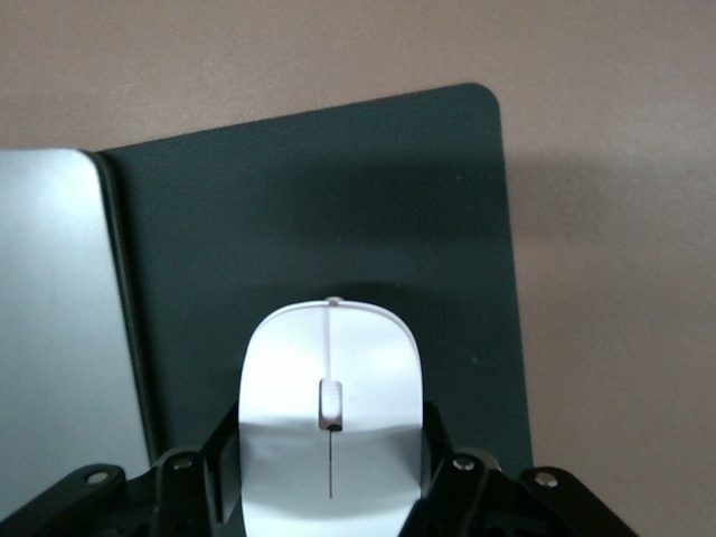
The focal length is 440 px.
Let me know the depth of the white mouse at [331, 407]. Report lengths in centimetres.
13 centimetres.
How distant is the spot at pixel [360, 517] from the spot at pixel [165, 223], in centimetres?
12 centimetres.
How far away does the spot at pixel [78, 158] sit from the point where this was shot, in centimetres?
15 centimetres.
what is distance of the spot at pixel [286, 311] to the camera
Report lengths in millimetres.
135 millimetres.
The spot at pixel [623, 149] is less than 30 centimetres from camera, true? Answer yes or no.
Yes.
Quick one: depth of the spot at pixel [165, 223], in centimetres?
16 centimetres.
